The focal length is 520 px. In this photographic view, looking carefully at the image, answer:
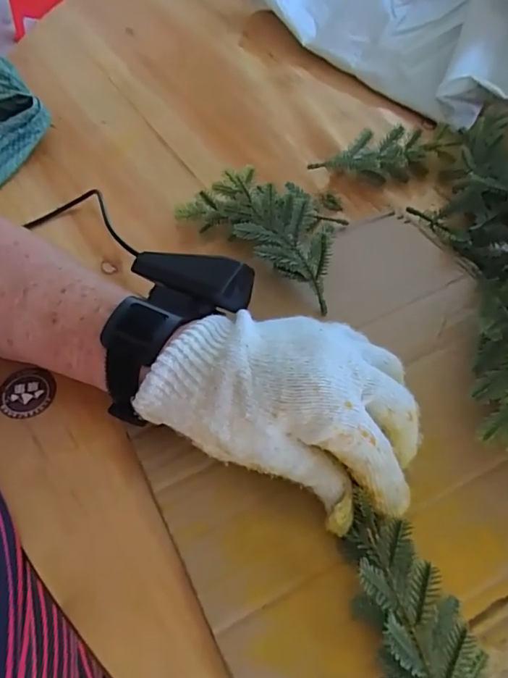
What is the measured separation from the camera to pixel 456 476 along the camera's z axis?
0.282m

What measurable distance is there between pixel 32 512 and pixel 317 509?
0.154 m

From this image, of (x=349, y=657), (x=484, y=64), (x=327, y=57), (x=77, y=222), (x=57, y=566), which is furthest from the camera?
(x=327, y=57)

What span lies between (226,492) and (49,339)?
0.415ft

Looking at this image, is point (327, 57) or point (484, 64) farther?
point (327, 57)

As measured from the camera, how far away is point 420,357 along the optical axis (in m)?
0.323

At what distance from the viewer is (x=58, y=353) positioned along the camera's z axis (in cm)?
27.7

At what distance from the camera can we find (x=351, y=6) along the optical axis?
1.756 feet

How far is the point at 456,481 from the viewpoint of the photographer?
281mm

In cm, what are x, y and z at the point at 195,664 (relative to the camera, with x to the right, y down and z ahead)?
(-2.7, 15.1, 24.0)

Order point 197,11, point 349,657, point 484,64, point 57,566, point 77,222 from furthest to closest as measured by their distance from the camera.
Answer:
1. point 197,11
2. point 484,64
3. point 77,222
4. point 57,566
5. point 349,657

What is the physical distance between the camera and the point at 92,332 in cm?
27.2

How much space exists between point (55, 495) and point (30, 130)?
30.2 centimetres

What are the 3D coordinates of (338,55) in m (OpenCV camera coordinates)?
(0.082, -0.277, 0.505)

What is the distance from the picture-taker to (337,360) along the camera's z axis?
0.799 ft

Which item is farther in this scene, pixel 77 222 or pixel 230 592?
pixel 77 222

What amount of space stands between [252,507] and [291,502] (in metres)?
0.021

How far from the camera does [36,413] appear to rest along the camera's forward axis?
12.19 inches

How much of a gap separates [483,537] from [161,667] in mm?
170

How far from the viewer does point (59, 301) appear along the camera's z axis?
0.284 m

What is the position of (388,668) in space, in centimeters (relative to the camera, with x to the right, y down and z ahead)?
(5.9, 14.4, 22.6)

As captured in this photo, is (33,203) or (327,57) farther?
(327,57)

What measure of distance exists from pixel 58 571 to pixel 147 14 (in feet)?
1.886
